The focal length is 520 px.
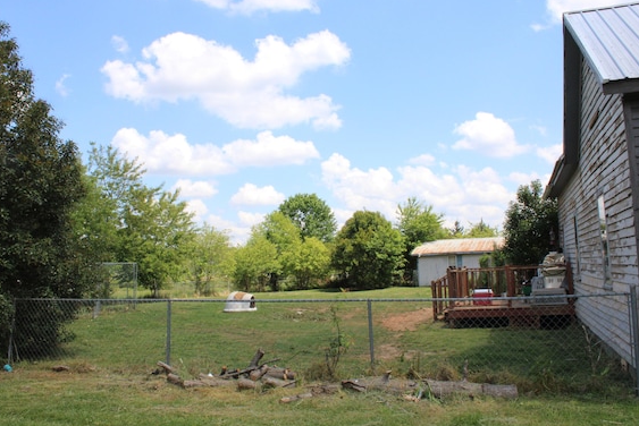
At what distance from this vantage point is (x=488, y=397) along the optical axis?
5961 mm

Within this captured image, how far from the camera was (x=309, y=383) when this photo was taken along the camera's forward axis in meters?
6.91

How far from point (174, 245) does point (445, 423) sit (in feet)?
69.5

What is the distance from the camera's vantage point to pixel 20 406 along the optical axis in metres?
6.02

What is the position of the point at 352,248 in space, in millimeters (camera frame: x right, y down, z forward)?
(2455, 2678, 38769)

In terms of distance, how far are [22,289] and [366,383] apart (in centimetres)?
647

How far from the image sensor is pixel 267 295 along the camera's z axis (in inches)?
1326

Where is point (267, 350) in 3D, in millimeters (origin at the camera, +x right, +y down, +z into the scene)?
(-1020, 2687, 10072)

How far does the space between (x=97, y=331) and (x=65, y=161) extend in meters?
5.67

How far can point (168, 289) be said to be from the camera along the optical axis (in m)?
28.2

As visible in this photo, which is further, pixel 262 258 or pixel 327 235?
pixel 327 235

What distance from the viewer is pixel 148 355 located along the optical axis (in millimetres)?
9647

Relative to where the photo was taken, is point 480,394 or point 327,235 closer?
point 480,394

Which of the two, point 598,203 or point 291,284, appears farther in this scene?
point 291,284

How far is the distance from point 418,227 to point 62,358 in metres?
38.7

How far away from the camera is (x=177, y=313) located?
59.0ft

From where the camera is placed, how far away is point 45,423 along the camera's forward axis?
5.27 metres

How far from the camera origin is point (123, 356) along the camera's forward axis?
9.55 meters

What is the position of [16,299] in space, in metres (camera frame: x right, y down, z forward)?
(-5.22, 1.49, 8.80)

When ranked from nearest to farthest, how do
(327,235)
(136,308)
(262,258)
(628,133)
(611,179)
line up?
(628,133)
(611,179)
(136,308)
(262,258)
(327,235)

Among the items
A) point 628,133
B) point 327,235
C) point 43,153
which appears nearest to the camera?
point 628,133

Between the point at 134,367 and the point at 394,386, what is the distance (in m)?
4.34

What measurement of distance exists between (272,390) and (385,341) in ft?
16.4
